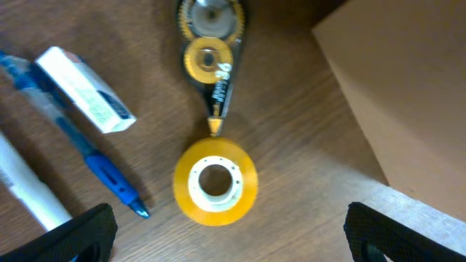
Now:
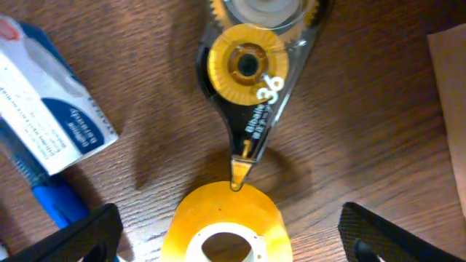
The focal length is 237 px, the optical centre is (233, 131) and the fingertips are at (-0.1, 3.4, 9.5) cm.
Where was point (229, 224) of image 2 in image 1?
[213, 157]
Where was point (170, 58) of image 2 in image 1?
[162, 64]
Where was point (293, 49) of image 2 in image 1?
[233, 46]
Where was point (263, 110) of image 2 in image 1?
[222, 84]
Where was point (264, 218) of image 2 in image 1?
[236, 152]
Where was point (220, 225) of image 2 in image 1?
[208, 159]
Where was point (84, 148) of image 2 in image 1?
[122, 116]
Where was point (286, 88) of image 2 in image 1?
[233, 70]
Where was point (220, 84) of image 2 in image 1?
[195, 73]
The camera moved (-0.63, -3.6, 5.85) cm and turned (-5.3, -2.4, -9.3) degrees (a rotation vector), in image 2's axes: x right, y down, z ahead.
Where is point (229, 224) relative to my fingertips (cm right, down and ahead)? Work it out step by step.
In image 1: (213, 157)
Lens distortion: small
Corrected for the turn = (213, 157) rotated by (5.3, 2.4, 9.3) degrees = (221, 132)
Disparity in y = 132 − 224 = -92 px
Pixels from centre = 132 − 131 = 1 px
Depth = (focal length × move down − pixels from centre × move ahead) ÷ disparity = (237 × (-3.6) − 1 × 5.85) ÷ (-92) = (-853.2 − 5.85) ÷ (-92) = -859.05 ÷ (-92) = 9.3 cm
Right of the camera = (x − centre x) × depth ÷ focal length = (229 − 233) × 9.3 ÷ 237 = -0.2 cm
Down from the camera = (y − centre y) × depth ÷ focal length = (224 − 131) × 9.3 ÷ 237 = 3.6 cm
From the fingertips = (right, down, depth) − fingertips = (-0.2, 3.6, 9.3) − (-0.1, 3.4, 9.5) = (-0.1, 0.2, -0.2) cm
Is that point where the fingertips would close? yes
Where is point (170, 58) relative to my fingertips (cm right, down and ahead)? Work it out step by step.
In image 1: (162, 64)
Lens distortion: small
Corrected for the turn = (162, 64) rotated by (5.3, 2.4, 9.3) degrees = (184, 30)
Disparity in y = 30 − 58 = -28 px
Pixels from centre = 30 − 131 = -101 px
Depth = (focal length × move down − pixels from centre × move ahead) ÷ disparity = (237 × (-3.6) − (-101) × 5.85) ÷ (-28) = (-853.2 − (-590.85)) ÷ (-28) = -262.35 ÷ (-28) = 9.4 cm
Right of the camera = (x − centre x) × depth ÷ focal length = (170 − 233) × 9.4 ÷ 237 = -2.5 cm
Down from the camera = (y − centre y) × depth ÷ focal length = (58 − 131) × 9.4 ÷ 237 = -2.9 cm
From the fingertips = (right, down, depth) − fingertips = (-2.5, -2.9, 9.4) − (-0.1, 3.4, 9.5) = (-2.4, -6.3, -0.1) cm
Is that point where the fingertips would close? no
